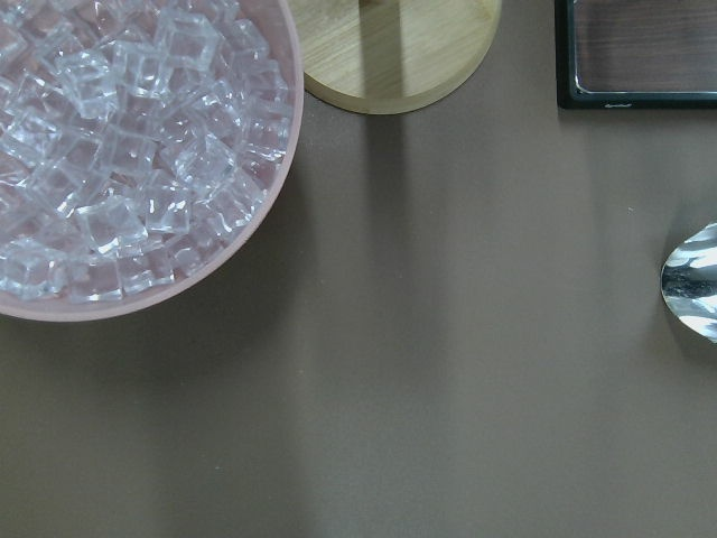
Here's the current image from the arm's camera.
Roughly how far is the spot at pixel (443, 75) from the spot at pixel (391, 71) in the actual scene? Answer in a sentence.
The 3D distance between the spot at pixel (443, 75) and the spot at pixel (391, 71) comes to 32mm.
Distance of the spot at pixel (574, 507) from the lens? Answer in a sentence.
The picture puts the spot at pixel (574, 507) at a depth of 320mm.
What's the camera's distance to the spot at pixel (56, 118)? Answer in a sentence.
Looking through the camera, the spot at pixel (56, 118) is about 272mm away.
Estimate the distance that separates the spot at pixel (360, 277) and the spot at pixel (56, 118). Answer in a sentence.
The vector from the spot at pixel (360, 277) to the spot at pixel (56, 118) has a length of 188mm.
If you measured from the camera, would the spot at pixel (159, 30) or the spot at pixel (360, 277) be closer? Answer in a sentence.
When the spot at pixel (159, 30) and the spot at pixel (360, 277) are compared by distance to the camera, the closer is the spot at pixel (159, 30).
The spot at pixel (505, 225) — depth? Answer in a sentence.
The spot at pixel (505, 225) appears at a camera distance of 326mm.
